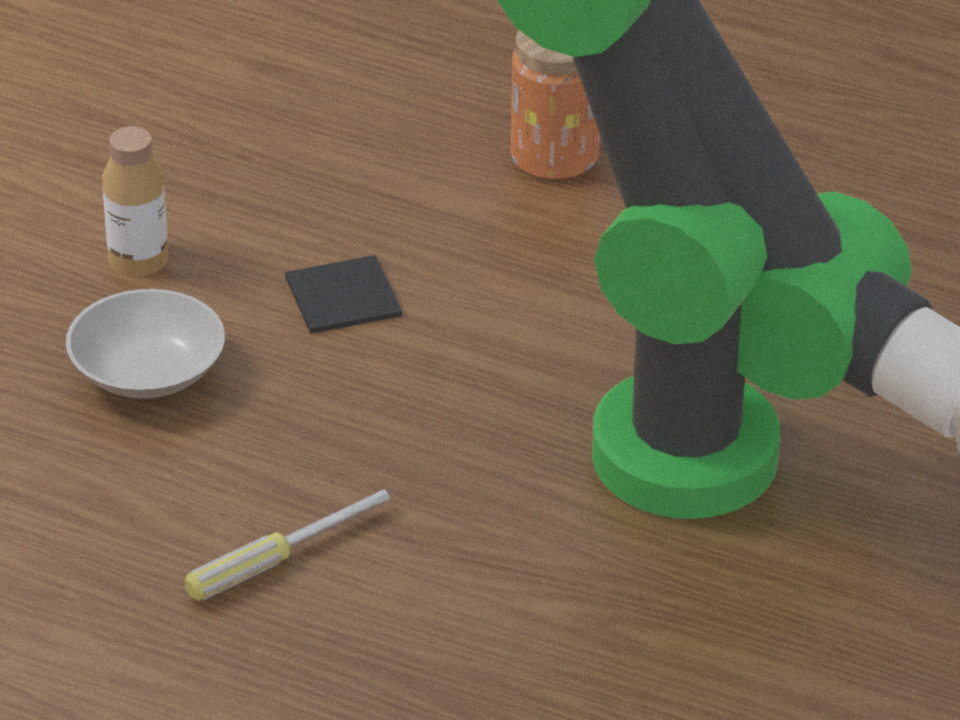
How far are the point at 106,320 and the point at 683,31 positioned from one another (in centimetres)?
52.7

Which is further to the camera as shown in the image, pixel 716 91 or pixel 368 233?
pixel 368 233

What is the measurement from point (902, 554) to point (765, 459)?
0.367ft

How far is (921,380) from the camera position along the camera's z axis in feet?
7.84

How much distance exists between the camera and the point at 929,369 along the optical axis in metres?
2.39

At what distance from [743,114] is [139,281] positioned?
539 mm

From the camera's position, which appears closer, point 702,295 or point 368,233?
point 702,295

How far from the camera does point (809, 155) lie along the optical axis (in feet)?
9.22

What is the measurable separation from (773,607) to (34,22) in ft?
2.84

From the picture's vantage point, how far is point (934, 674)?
93.63 inches

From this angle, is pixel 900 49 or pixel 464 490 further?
pixel 900 49

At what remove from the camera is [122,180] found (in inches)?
103.98

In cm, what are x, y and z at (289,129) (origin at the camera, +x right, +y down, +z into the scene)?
(-14.6, -17.6, 283.1)

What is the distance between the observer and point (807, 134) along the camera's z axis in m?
2.83

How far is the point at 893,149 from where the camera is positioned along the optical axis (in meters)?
2.82

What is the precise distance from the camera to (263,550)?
95.95 inches

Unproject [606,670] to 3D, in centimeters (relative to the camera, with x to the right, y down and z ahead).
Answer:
(8.1, 20.0, 237.9)
